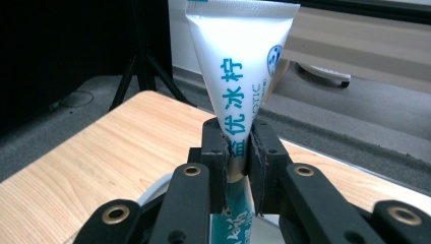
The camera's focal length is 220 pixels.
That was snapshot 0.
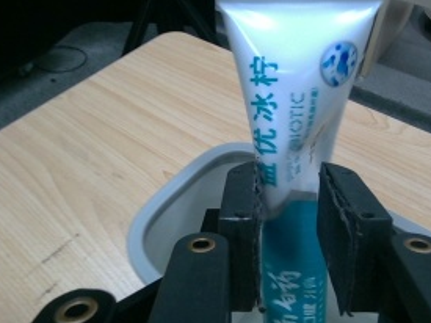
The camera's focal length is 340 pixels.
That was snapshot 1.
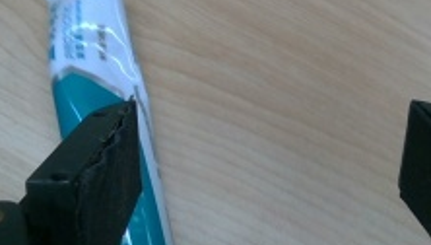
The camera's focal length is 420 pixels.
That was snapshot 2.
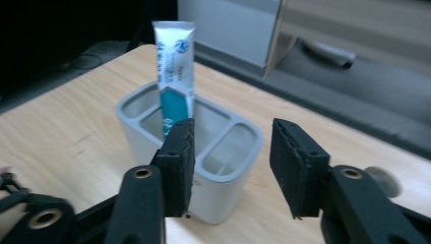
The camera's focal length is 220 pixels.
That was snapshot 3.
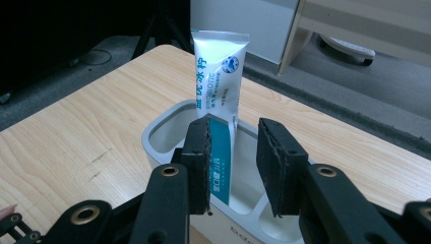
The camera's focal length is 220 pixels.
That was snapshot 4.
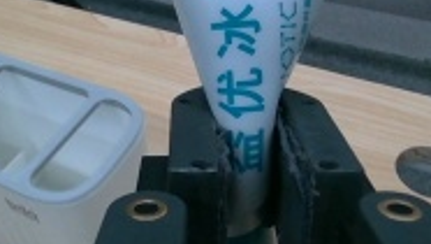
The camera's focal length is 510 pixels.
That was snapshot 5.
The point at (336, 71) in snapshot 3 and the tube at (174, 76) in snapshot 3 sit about 1742 mm from each other.
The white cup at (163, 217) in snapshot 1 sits 148 mm from the camera.
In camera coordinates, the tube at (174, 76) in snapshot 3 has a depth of 222 mm.
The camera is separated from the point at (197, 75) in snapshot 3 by 473 mm.
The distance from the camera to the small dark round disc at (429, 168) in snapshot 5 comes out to 386 mm.
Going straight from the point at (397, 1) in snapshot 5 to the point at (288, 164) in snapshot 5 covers 1702 mm.
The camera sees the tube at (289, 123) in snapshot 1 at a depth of 83 mm.
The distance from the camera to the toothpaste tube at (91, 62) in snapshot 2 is 184 mm.
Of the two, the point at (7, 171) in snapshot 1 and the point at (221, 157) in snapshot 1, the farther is the point at (7, 171) in snapshot 1.
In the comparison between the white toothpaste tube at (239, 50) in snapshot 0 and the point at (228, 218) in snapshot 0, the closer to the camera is the white toothpaste tube at (239, 50) in snapshot 0.
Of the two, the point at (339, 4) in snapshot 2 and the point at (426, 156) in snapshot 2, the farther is the point at (339, 4) in snapshot 2.
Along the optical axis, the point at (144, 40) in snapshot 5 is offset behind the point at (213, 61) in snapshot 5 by 427 mm.
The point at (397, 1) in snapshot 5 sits 1635 mm from the camera.
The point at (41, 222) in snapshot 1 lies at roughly 274 mm from the camera.
